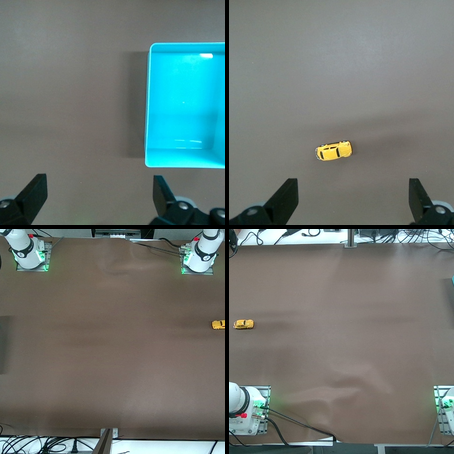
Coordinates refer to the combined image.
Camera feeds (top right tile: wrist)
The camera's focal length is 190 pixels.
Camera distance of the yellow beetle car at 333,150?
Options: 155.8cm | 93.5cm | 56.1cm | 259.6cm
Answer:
56.1cm
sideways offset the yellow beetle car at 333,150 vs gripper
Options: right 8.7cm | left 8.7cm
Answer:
left 8.7cm
